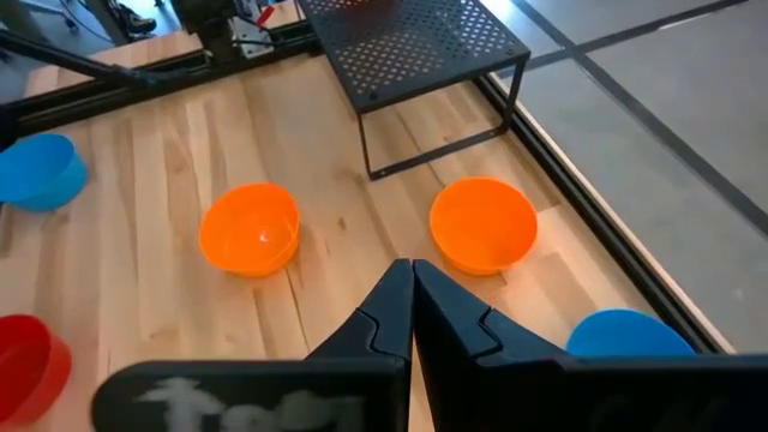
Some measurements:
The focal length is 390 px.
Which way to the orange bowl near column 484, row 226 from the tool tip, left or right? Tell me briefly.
Confirmed: right.
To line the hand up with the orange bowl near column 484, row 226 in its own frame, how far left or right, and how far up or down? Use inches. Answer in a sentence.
Go 4.5 in right and 5.0 in down.
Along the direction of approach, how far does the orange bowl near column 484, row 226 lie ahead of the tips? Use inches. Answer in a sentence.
The orange bowl near column 484, row 226 is 13.7 in ahead.
